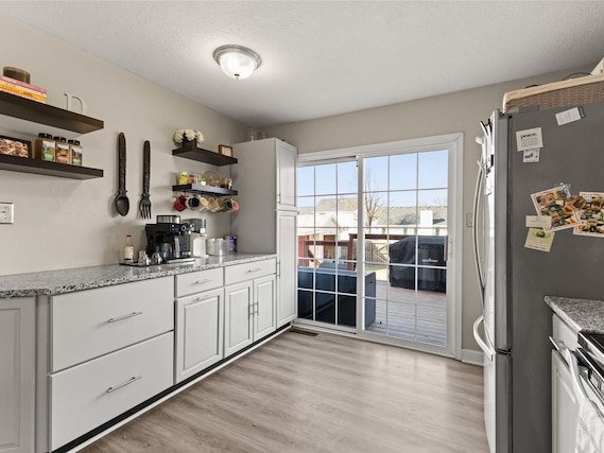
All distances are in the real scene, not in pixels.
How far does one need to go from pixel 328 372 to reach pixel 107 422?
5.00 ft

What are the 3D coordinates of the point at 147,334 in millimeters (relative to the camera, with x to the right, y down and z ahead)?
(-995, 695, 1939)

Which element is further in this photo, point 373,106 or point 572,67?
point 373,106

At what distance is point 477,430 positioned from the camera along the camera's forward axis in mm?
1775

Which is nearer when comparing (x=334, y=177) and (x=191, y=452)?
(x=191, y=452)

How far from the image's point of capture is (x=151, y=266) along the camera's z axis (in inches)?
87.8

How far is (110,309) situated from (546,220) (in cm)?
225

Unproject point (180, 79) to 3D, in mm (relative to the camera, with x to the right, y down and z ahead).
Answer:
(-1028, -1255, 2564)

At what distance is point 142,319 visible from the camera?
191 cm

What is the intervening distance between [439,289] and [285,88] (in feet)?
7.79

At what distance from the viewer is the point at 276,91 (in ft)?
9.14

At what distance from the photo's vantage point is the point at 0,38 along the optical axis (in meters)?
1.79

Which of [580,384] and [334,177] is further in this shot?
[334,177]

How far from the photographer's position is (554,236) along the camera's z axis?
1284 millimetres

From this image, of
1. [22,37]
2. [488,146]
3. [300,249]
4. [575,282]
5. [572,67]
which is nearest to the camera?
[575,282]

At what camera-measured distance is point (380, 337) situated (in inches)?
122

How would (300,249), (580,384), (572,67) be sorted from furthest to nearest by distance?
(300,249) > (572,67) > (580,384)

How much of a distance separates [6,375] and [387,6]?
273cm

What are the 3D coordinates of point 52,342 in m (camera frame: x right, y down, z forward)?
(-1.23, 0.57, 1.49)

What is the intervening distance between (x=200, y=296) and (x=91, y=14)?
193 centimetres

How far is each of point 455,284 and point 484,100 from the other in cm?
166

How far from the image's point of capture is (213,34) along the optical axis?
6.42 ft

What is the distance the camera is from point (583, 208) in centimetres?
125
